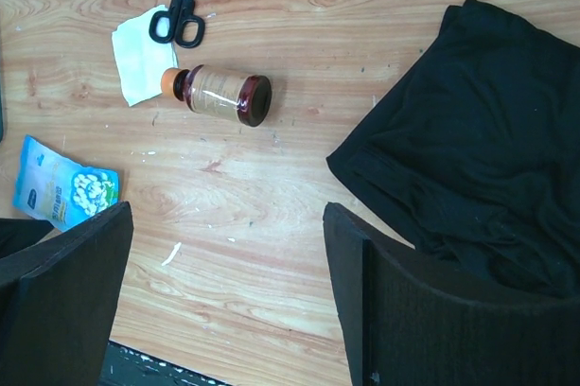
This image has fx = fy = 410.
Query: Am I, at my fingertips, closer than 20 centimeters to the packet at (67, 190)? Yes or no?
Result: no
